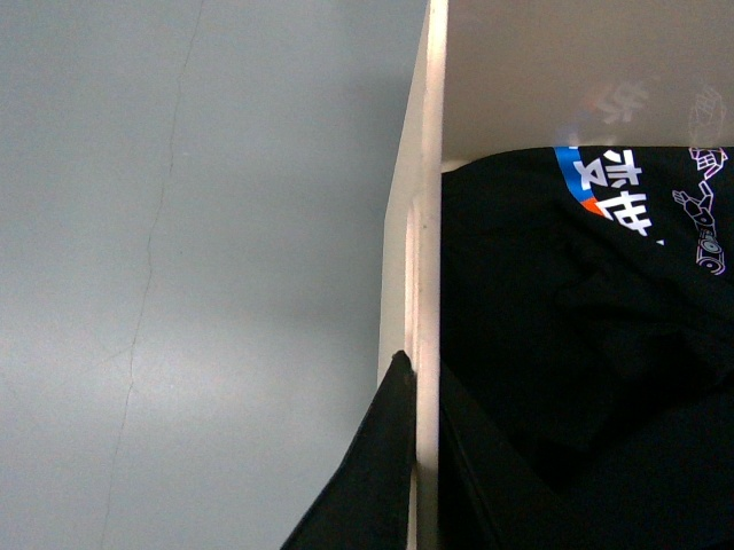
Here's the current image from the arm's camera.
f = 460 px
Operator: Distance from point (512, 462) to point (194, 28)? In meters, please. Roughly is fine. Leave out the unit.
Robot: 0.39
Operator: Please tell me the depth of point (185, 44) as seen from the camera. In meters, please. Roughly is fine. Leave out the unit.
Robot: 0.35
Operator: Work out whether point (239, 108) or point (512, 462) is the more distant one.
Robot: point (239, 108)
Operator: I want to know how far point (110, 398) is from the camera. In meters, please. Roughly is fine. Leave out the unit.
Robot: 0.31
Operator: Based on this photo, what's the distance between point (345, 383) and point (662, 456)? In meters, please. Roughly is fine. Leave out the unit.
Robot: 0.19
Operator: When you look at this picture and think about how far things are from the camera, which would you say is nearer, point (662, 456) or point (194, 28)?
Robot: point (662, 456)
